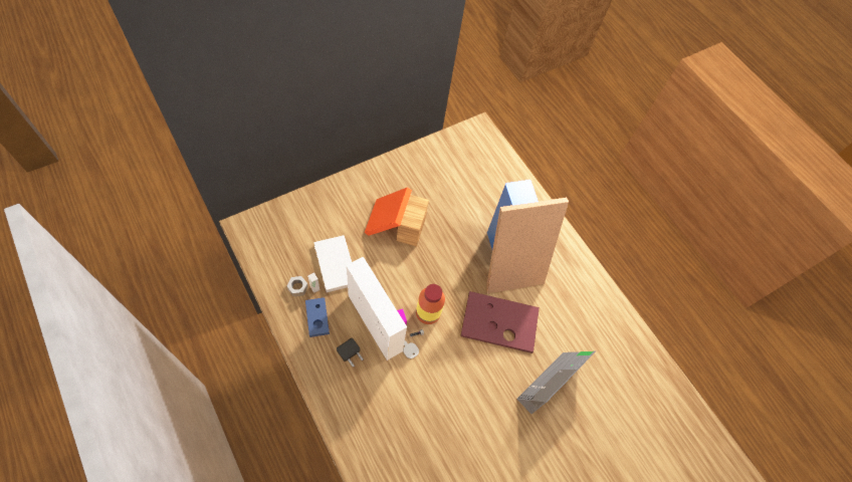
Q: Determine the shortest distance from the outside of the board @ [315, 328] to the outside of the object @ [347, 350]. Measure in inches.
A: 1.2 inches.
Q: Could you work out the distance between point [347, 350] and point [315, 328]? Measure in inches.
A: 2.8 inches.
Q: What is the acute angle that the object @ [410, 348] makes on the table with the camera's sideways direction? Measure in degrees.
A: 53°.
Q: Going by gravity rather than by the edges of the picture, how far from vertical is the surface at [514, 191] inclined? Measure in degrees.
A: 89°.
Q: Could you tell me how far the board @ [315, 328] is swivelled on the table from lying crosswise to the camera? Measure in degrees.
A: 79°.
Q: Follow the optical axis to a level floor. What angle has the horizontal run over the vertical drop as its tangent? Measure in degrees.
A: 28°.
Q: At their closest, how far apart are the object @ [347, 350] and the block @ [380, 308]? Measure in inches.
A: 1.2 inches.
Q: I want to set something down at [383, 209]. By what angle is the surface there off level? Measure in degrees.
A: 51°.
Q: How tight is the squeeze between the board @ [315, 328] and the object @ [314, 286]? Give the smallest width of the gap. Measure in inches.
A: 0.6 inches.
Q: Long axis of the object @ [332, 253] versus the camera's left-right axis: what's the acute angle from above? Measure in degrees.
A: 72°.
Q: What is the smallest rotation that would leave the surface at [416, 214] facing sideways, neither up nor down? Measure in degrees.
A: 90°.
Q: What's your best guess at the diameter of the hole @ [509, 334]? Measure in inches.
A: 0.9 inches.
